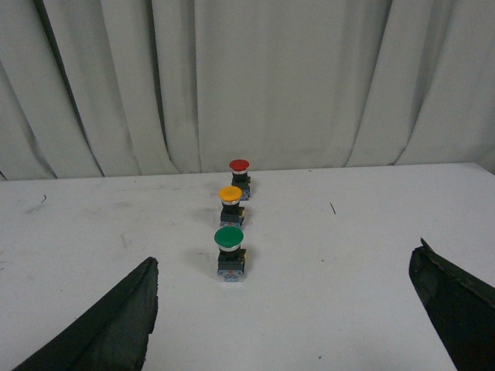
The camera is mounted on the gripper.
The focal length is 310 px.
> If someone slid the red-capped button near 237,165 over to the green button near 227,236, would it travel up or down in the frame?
Down
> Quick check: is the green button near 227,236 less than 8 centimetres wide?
Yes
